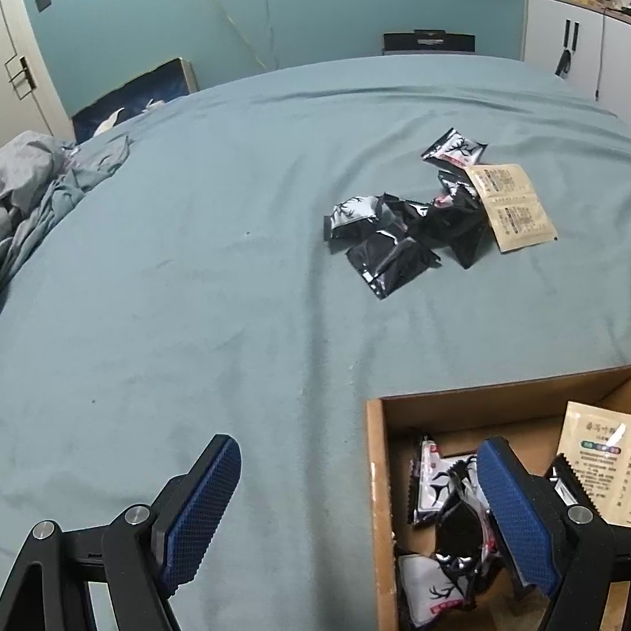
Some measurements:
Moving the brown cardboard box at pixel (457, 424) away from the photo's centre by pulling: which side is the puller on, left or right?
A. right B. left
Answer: A.
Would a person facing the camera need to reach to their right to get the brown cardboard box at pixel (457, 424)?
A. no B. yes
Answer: A.
